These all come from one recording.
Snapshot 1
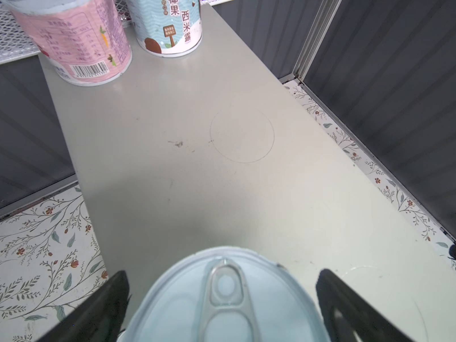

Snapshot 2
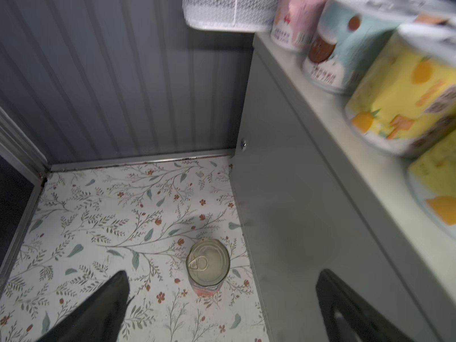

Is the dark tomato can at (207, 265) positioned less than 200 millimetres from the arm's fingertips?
No.
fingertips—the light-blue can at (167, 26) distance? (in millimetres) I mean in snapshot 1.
Roughly 212 millimetres.
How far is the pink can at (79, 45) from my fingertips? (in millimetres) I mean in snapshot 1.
Roughly 197 millimetres.
